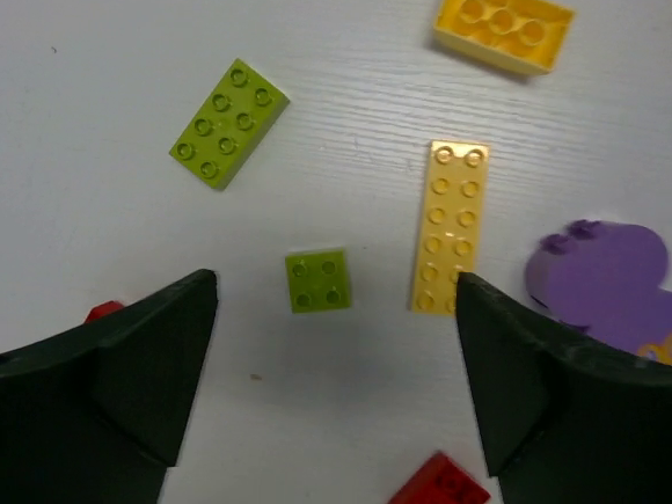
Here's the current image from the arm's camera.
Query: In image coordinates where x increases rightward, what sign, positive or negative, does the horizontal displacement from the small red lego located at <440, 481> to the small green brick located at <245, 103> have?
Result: negative
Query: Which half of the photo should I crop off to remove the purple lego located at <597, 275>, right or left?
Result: right
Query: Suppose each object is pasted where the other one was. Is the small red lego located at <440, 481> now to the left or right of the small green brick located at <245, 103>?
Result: left
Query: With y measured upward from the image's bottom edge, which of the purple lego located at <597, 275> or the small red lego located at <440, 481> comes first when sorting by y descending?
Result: the purple lego
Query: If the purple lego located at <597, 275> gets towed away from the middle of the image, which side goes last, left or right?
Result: left
